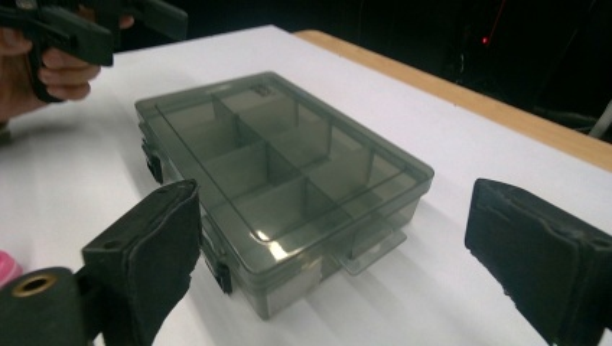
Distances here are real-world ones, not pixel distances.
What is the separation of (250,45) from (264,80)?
24.5 cm

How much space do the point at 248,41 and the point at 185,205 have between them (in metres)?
0.517

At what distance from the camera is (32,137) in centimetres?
30.0

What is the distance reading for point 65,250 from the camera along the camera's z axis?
0.202 m

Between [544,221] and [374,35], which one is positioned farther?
[374,35]

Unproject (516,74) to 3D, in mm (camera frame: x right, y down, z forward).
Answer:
(1053, -494, 1557)

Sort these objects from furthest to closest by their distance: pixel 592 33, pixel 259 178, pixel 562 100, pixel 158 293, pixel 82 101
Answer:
1. pixel 562 100
2. pixel 592 33
3. pixel 82 101
4. pixel 259 178
5. pixel 158 293

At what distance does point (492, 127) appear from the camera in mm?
330

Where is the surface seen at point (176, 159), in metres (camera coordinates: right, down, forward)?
(-0.081, -0.009, 0.197)

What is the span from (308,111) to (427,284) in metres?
0.170

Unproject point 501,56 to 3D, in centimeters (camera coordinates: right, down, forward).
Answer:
(103.1, -61.0, 163.7)

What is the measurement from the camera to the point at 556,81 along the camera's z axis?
5.244 feet

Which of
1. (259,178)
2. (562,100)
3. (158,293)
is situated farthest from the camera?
(562,100)

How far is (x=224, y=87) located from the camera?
0.289 meters

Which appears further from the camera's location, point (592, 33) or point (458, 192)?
point (592, 33)

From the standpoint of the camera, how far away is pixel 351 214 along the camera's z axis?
167mm

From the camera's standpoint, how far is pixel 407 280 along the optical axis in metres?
0.191

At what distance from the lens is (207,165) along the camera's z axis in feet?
0.679

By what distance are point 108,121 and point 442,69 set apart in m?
1.477

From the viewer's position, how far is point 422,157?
28.8cm

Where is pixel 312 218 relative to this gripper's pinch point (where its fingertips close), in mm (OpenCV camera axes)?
(-5, 17, 50)

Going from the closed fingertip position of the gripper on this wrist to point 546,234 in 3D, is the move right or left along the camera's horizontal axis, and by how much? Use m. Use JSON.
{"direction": "right", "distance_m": 0.042}

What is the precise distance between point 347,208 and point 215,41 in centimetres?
46.7

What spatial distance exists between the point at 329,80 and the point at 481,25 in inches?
68.77

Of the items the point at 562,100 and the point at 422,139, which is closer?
the point at 422,139

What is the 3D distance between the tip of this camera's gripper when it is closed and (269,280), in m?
0.058

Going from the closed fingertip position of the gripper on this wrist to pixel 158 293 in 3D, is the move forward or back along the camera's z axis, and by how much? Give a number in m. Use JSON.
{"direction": "back", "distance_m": 0.047}
